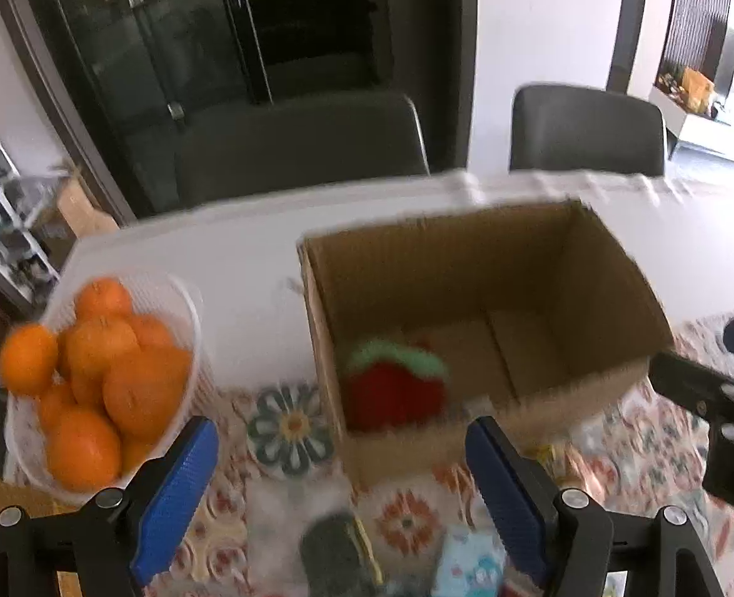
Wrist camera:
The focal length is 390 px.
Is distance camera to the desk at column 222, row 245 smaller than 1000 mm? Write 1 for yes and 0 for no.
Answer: 1
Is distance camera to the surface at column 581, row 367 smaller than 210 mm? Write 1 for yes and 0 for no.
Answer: 0
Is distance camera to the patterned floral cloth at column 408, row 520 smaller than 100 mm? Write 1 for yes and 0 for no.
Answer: 0
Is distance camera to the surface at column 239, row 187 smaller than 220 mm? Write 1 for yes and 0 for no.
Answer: 0
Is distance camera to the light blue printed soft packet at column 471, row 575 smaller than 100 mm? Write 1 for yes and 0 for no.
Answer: 0
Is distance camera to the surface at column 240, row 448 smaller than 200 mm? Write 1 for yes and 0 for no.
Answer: 0
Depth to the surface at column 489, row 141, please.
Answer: ~1390 mm
